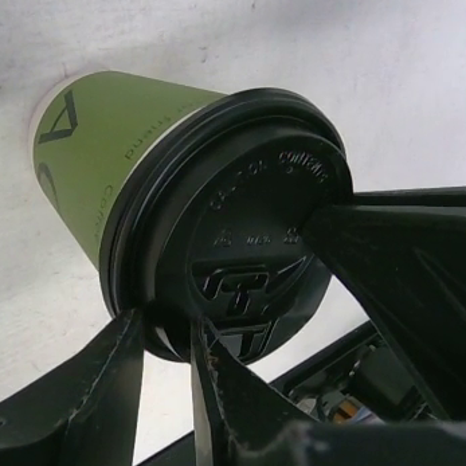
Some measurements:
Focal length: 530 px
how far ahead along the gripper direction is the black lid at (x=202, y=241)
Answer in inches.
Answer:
The black lid at (x=202, y=241): 0.6 inches.
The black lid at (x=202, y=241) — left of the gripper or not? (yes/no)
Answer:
no
